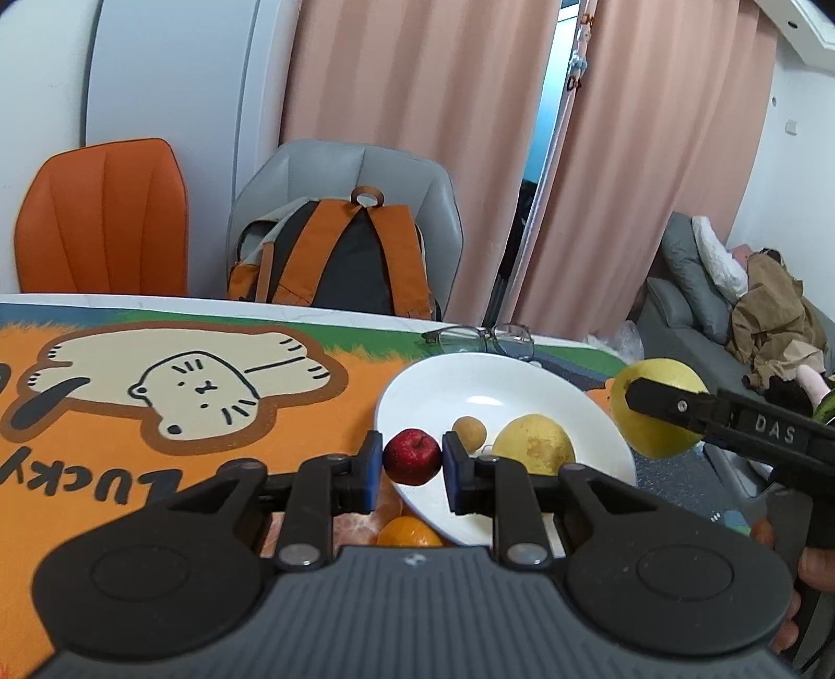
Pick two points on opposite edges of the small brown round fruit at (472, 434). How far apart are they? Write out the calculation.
Real size ≈ 2.8 cm
Edges: (461, 417), (481, 447)
Size in the image = √((481 − 461)² + (447 − 417)²) = 36 px
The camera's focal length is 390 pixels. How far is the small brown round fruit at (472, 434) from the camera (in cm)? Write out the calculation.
Depth = focal length × real size ÷ size in the image = 390 × 2.8 ÷ 36 = 30.3 cm
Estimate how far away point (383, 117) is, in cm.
122.0
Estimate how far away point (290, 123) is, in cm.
115.1
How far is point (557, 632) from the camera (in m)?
0.041
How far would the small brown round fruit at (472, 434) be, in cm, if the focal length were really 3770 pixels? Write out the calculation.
Depth = focal length × real size ÷ size in the image = 3770 × 2.8 ÷ 36 = 293.2 cm
